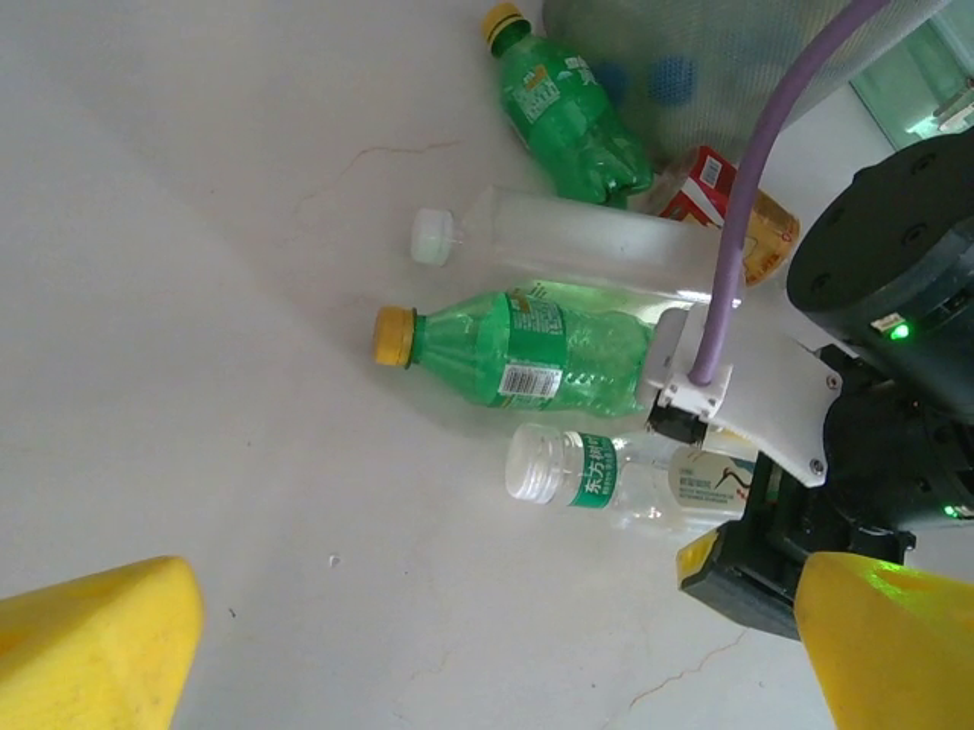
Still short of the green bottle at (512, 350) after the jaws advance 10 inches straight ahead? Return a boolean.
false
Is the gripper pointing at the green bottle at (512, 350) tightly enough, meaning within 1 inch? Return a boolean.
false
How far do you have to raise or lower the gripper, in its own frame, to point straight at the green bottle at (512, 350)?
down by 2.0 inches
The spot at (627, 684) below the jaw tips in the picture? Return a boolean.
true
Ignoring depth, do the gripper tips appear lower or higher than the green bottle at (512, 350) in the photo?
lower
